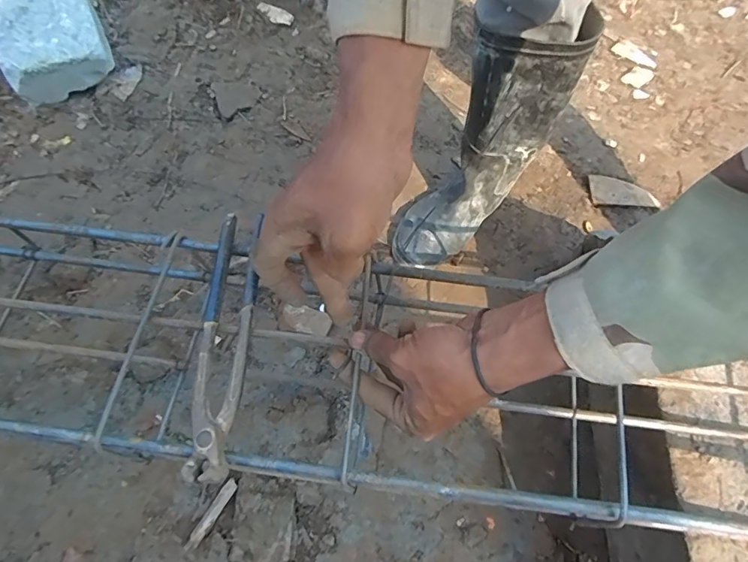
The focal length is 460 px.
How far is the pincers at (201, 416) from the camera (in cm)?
37.9
